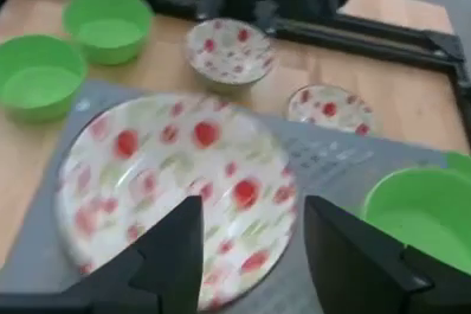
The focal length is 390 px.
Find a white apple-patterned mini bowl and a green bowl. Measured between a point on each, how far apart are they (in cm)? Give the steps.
White apple-patterned mini bowl: pixel (230, 53), depth ≈ 57.1 cm
Green bowl: pixel (107, 13), depth ≈ 59.1 cm
Gap across the image ≈ 20.1 cm
Depth gap = 59.1 - 57.1 = 2.0 cm
Straight-line distance = √(gap across the image² + depth gap²) = √(20.1² + 2.0²) = 20.2 cm
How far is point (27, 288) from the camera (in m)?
0.25
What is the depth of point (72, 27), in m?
0.56
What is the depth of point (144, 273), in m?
0.07
